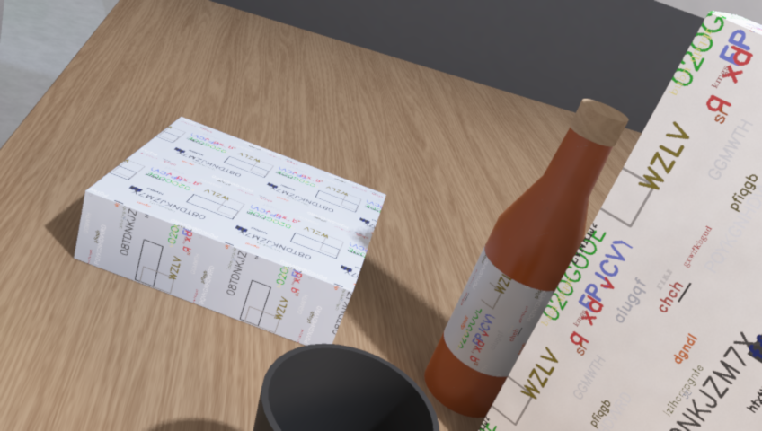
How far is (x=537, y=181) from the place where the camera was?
0.467 metres

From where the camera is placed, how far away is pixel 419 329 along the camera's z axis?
591 millimetres

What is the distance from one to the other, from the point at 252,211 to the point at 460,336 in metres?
0.179

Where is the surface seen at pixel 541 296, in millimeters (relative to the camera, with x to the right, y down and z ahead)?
(104, 53, 470)

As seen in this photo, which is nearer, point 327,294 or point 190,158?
point 327,294

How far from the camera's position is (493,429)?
0.470m

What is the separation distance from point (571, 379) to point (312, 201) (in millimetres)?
256

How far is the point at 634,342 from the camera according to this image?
1.320 ft

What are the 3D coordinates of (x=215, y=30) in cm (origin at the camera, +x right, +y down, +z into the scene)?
(-24.3, -27.1, 106.8)

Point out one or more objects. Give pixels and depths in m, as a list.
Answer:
- bottle [521, 268]: 0.462 m

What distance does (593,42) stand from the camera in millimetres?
1300

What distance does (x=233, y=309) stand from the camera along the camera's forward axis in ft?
1.705

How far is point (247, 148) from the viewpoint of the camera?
63.3cm

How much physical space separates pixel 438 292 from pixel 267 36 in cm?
63.5

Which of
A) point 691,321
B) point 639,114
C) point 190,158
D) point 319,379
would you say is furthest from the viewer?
point 639,114

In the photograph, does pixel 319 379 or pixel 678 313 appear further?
pixel 678 313

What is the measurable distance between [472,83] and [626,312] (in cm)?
94.5

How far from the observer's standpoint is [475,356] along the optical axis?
496 millimetres
